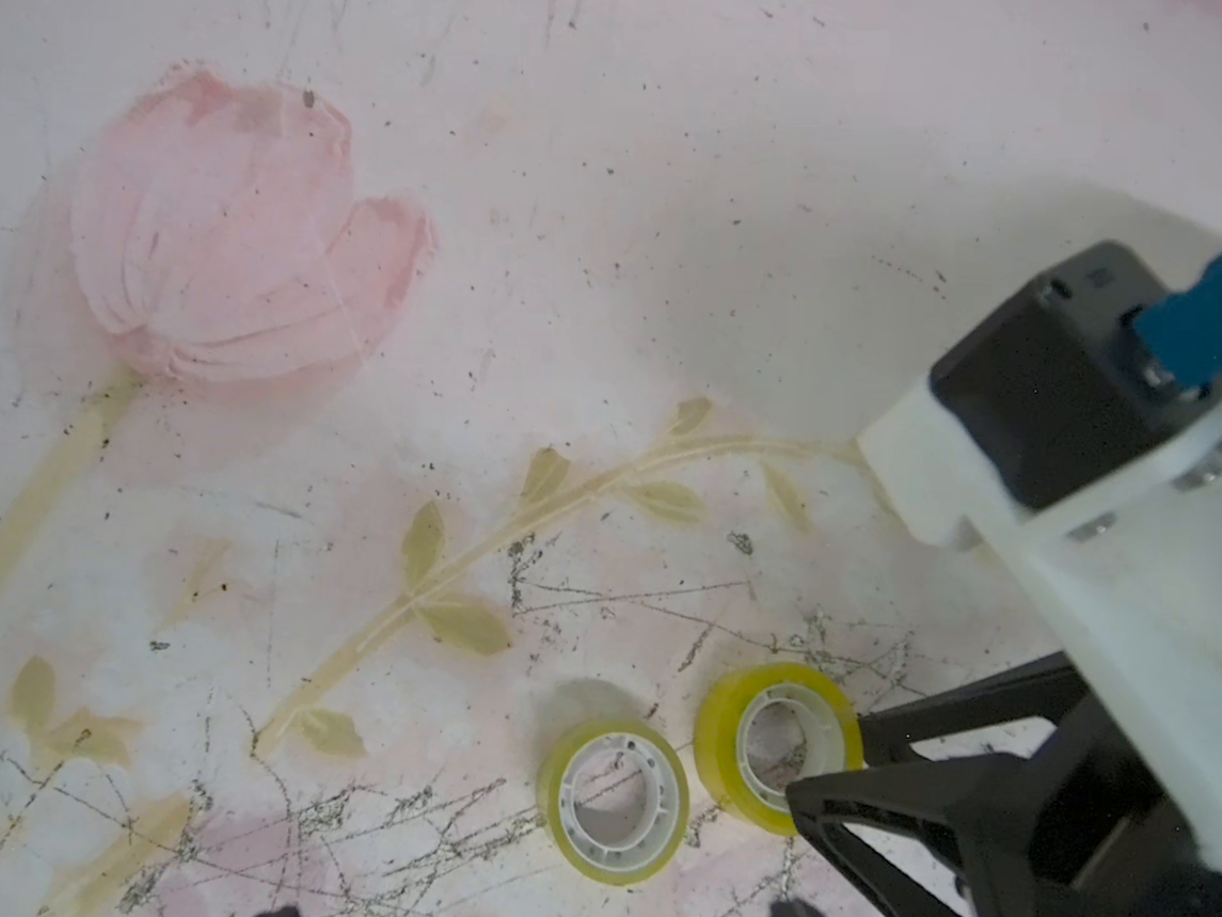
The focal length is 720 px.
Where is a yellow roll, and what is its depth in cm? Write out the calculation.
Position in the image: (607, 744)
Opposite edges: (539, 803), (686, 803)
Size in pixels = 686 - 539 = 147 px
Actual size ≈ 4.3 cm
Depth = focal length × actual size / size in pixels = 720 × 4.3 / 147 = 21.1 cm
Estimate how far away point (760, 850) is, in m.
0.23
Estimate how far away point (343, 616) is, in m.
0.22
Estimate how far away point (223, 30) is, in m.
0.25
